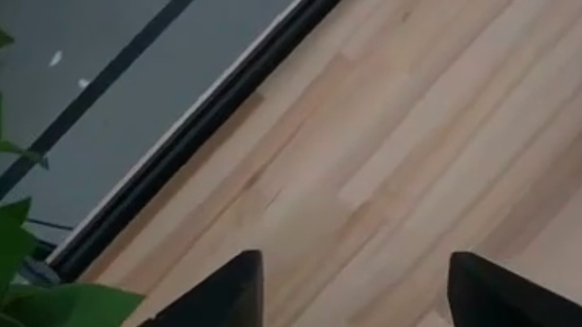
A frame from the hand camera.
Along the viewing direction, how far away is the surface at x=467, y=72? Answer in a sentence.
In this image, the depth of the surface at x=467, y=72 is roughly 44.7 cm.
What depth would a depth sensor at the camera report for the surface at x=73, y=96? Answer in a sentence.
The estimated depth of the surface at x=73, y=96 from the camera is 165.1 cm.
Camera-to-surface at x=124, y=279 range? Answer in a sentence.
The scene depth at the surface at x=124, y=279 is 46.4 cm.
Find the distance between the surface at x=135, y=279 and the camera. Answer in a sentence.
The camera is separated from the surface at x=135, y=279 by 46.1 cm.
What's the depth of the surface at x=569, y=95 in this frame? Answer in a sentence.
From where the picture was taken, the surface at x=569, y=95 is about 41.5 cm away.
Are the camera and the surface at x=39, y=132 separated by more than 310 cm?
no
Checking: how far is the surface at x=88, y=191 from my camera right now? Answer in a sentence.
The estimated depth of the surface at x=88, y=191 from the camera is 152.4 cm.
